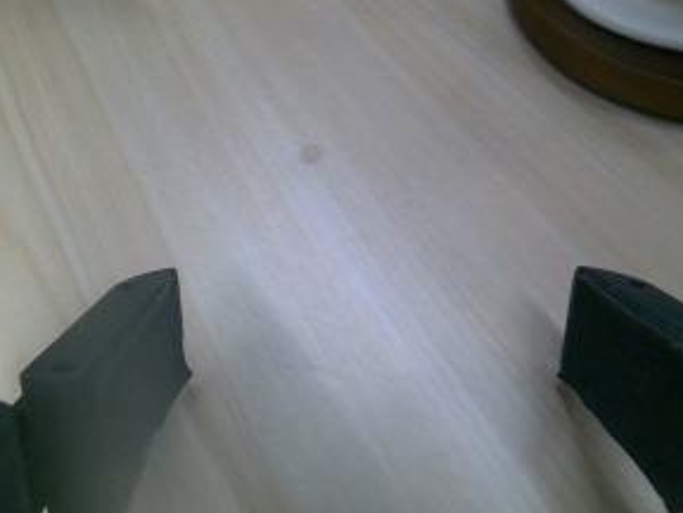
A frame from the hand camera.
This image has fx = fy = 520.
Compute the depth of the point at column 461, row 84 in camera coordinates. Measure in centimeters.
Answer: 14.7 cm
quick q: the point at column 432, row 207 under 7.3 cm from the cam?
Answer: No
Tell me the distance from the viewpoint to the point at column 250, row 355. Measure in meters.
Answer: 0.109 m
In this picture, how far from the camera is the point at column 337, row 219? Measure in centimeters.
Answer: 12.6 cm
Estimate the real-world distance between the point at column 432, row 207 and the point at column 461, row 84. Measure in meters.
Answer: 0.044 m
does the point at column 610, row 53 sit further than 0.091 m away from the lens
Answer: Yes
